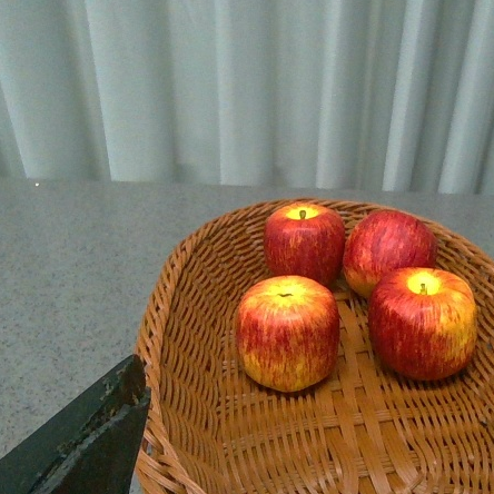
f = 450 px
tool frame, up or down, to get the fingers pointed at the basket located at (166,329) Go down.
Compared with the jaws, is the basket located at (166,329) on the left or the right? Left!
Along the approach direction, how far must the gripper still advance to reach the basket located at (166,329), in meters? 0.127 meters along the approach axis.
